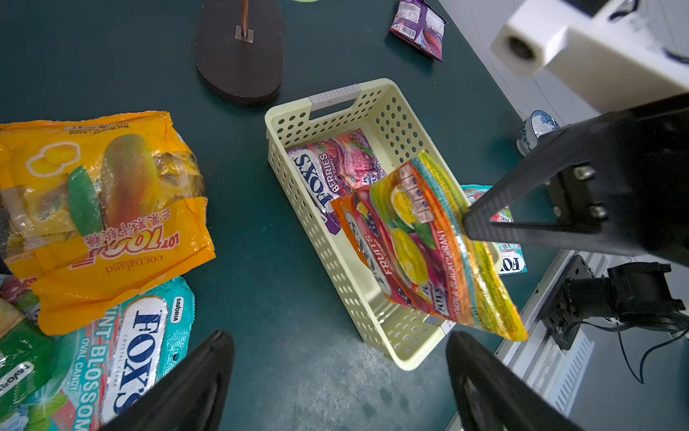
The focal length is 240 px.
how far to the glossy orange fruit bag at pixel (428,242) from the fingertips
About 103 mm
